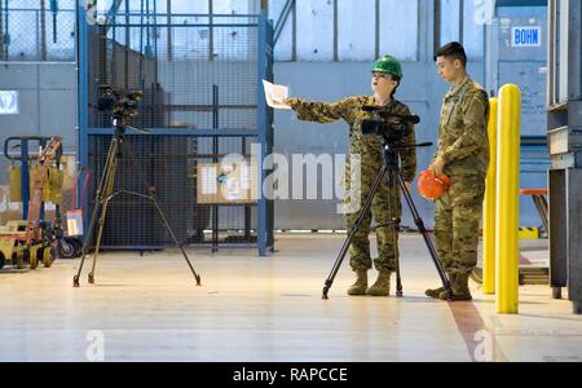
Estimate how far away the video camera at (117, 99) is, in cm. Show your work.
Endpoints: (98, 88), (142, 96)
Physical size ≈ 38.6 cm
Size in the image = √((142 - 98)² + (96 - 88)²) = 45 px
Focal length ≈ 2190 px
Depth = focal length · physical size / size in the image = 2190 · 38.6 / 45 = 1878.5 cm
